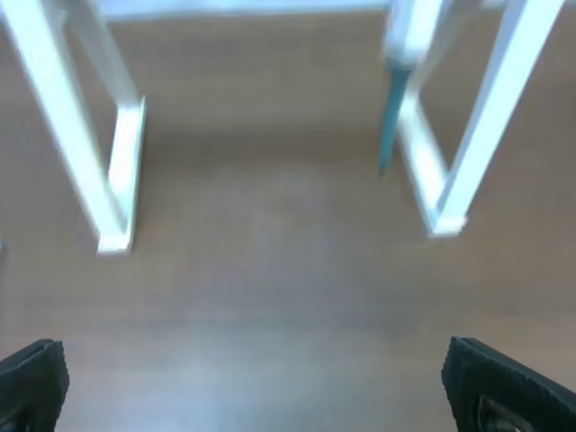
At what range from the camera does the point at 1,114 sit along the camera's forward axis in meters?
0.413

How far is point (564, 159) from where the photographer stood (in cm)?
42.2

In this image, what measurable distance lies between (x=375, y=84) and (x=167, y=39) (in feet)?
0.837

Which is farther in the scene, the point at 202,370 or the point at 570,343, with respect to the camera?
the point at 570,343

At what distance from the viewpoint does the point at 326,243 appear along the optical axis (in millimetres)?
357

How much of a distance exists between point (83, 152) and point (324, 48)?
0.332 m

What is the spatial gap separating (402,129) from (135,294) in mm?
292

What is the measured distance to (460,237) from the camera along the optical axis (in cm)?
36.9

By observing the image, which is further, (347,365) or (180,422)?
(347,365)

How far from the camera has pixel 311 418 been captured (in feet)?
0.932

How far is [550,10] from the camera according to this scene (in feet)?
0.776

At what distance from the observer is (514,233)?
1.224ft

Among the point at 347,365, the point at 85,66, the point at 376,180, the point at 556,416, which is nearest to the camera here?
the point at 556,416

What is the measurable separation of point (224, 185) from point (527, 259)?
0.270 metres

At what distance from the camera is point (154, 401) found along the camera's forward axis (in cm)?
28.2

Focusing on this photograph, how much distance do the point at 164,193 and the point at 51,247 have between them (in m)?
0.107

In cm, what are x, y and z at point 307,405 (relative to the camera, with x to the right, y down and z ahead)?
(1.3, 13.3, 28.9)

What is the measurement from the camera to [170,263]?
1.110ft

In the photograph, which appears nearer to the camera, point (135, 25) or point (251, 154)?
point (251, 154)

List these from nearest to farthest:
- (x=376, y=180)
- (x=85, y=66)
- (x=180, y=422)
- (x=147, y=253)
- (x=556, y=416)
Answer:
(x=556, y=416) → (x=180, y=422) → (x=147, y=253) → (x=376, y=180) → (x=85, y=66)

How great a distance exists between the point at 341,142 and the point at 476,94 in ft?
0.556

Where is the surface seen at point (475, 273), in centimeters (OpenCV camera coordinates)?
(15.4, 4.8, 35.0)

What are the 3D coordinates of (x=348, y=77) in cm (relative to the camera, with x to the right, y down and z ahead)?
(6.8, -15.8, 47.1)
